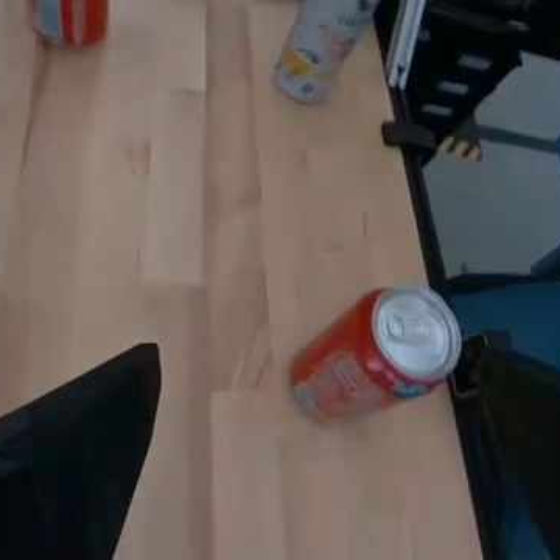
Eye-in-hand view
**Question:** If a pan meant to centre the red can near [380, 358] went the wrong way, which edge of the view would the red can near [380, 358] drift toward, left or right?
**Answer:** Right.

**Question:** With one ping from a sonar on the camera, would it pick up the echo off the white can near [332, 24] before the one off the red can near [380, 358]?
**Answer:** No.

